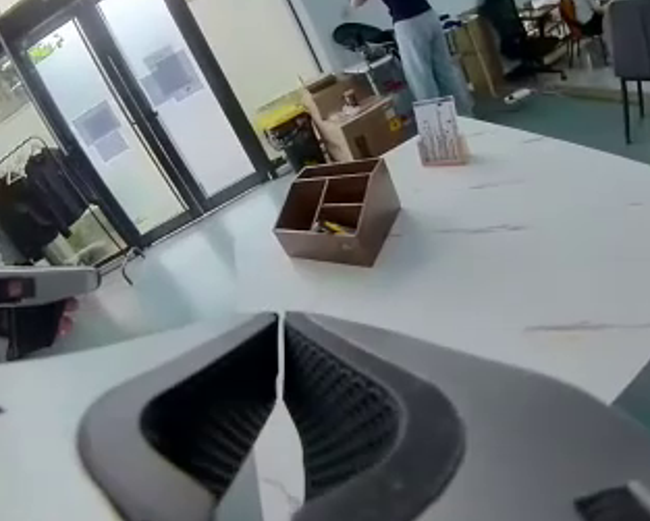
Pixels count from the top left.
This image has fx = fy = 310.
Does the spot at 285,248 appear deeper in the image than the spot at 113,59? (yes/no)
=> No.
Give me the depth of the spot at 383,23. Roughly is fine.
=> Maybe 2.4 m.
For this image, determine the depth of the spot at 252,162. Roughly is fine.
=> Around 3.0 m.
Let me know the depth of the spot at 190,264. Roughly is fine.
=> The camera is 2.5 m from the spot at 190,264.
